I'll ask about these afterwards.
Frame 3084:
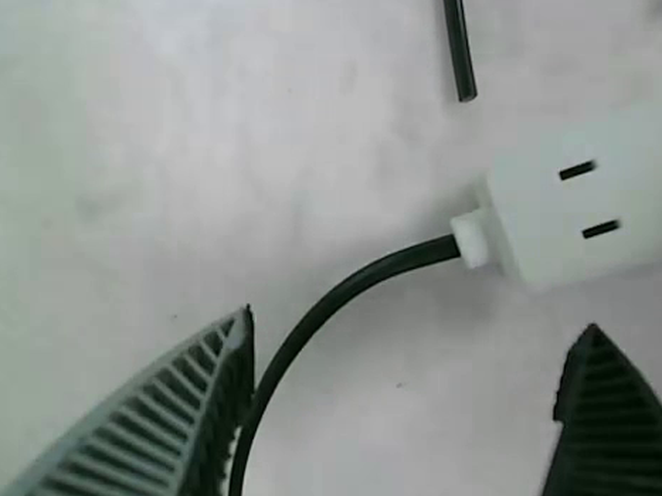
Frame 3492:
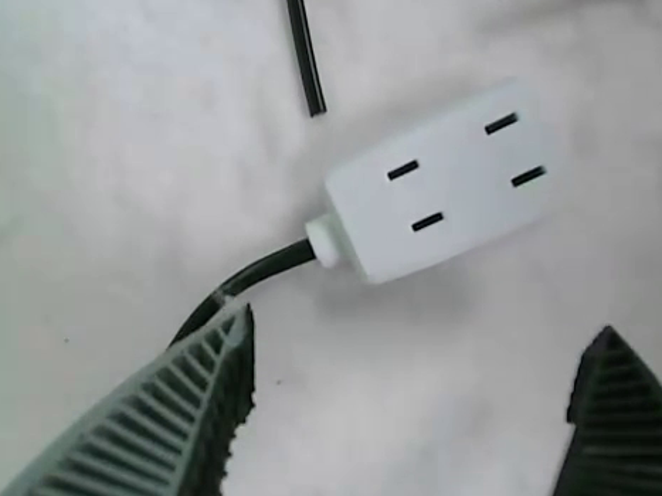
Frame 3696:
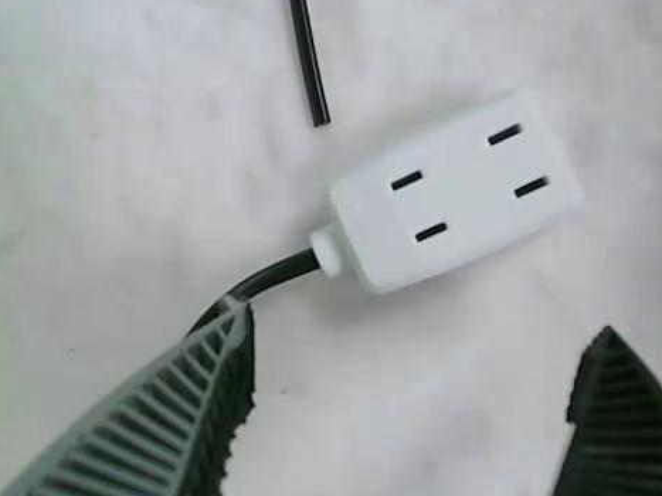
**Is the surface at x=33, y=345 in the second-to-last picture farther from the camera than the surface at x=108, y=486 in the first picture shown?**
yes

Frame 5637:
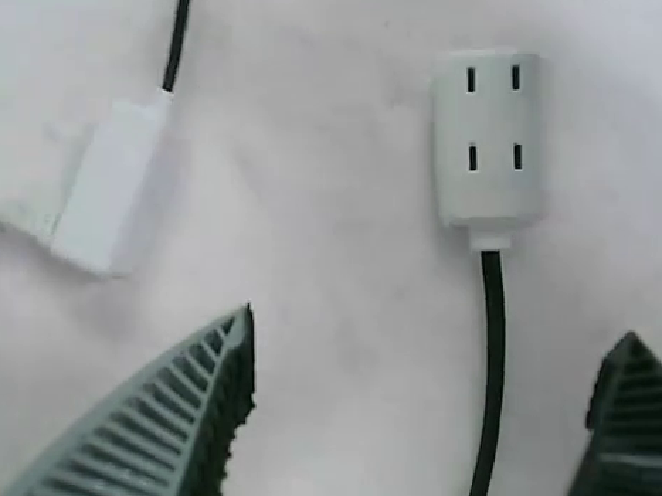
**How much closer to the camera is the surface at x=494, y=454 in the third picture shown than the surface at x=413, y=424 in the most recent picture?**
4.7 cm

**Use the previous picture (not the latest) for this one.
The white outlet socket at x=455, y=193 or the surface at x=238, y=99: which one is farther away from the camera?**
the surface at x=238, y=99

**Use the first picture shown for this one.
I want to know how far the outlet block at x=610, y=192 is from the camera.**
approximately 12.2 cm

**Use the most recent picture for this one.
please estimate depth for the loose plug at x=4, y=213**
approximately 21.2 cm

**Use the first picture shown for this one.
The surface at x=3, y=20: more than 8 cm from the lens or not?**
yes

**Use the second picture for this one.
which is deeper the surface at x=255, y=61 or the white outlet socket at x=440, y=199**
the surface at x=255, y=61

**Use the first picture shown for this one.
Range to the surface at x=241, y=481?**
approximately 15.0 cm

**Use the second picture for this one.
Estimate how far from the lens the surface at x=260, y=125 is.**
approximately 15.3 cm

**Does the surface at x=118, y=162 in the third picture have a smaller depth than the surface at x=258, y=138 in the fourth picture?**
yes

